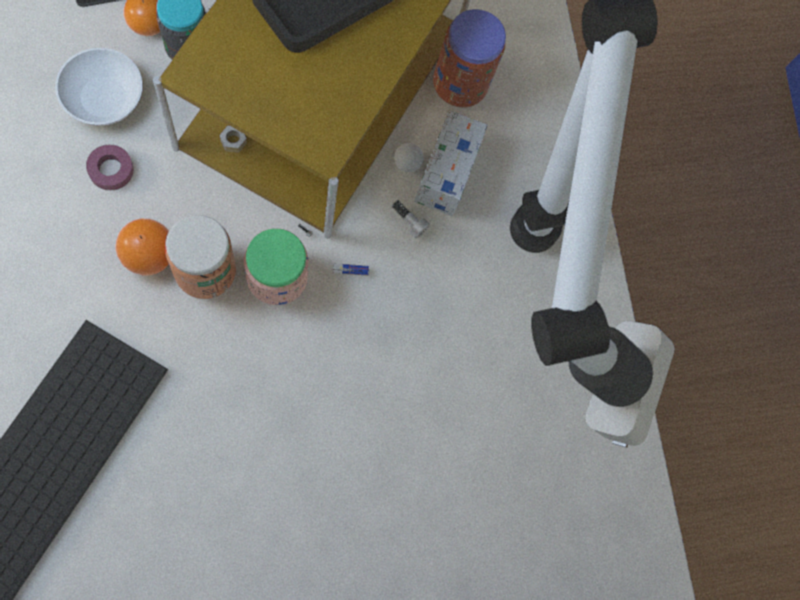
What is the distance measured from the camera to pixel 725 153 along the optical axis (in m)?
2.317

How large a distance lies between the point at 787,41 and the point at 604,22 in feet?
5.506

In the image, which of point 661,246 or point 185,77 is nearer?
point 185,77

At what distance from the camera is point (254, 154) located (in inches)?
54.67

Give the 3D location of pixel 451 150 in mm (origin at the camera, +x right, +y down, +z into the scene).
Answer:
(73, -211, 1363)

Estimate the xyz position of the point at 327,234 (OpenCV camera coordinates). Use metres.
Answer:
(-0.103, -0.093, 1.363)

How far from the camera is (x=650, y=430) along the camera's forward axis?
1.358 meters

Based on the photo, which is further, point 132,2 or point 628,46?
point 132,2

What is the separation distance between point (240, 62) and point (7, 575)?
27.74 inches

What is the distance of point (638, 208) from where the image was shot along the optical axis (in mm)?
2254

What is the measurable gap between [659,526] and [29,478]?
840 mm

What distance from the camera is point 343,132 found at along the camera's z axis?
1.205m

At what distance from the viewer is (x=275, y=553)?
1.260m

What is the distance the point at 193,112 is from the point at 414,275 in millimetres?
403

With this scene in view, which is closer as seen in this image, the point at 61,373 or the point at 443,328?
the point at 61,373

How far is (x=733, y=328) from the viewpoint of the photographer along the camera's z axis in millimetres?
2200

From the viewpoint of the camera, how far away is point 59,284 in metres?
1.322
